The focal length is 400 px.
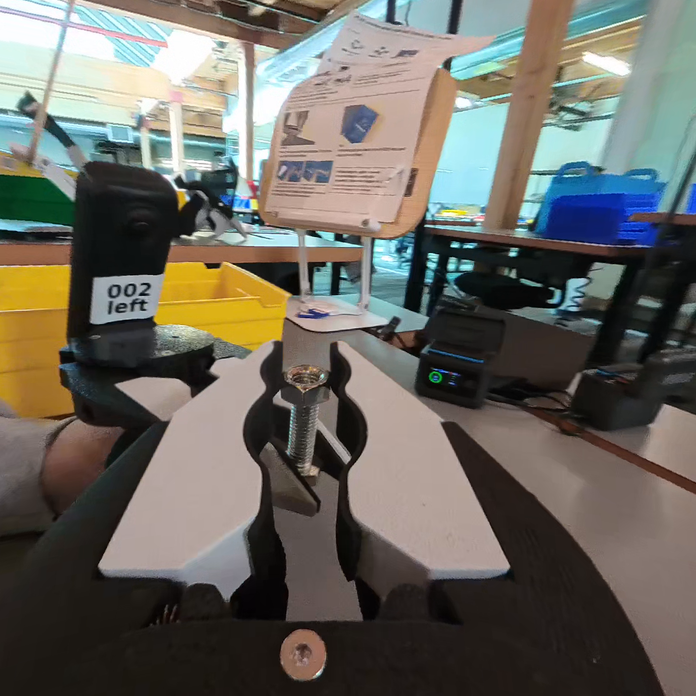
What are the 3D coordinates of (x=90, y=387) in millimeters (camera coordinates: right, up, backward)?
(-110, -18, -155)

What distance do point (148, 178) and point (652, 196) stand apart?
200.2 cm

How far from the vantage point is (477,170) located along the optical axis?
15.091 feet

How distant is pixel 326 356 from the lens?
54.7 centimetres

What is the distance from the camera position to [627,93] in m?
3.465

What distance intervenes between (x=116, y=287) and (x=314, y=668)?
207 millimetres

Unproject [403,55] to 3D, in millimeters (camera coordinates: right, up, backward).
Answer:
(87, 510, -770)

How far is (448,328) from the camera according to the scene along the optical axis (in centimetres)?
47.6

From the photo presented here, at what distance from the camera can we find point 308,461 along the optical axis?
0.465ft

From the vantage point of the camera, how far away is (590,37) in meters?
4.125

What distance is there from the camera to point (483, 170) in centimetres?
455.8

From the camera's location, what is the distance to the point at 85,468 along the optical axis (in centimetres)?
19.9

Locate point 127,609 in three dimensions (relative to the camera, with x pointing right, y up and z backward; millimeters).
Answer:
(-33, -39, -52)

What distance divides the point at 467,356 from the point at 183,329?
0.297 meters

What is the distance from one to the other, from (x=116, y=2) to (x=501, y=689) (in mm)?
6962

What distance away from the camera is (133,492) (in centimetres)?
7.1
